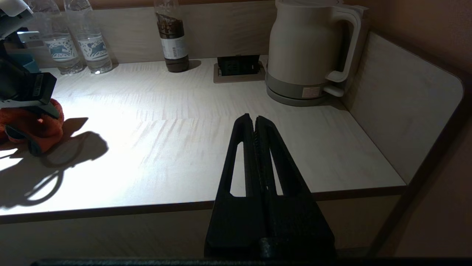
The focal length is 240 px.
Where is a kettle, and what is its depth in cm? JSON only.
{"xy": [304, 78], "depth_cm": 45.7}
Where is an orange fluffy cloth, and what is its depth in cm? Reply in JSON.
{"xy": [28, 126], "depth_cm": 37.8}
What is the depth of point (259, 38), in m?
0.702
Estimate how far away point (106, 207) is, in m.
0.320
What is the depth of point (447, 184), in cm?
29.1
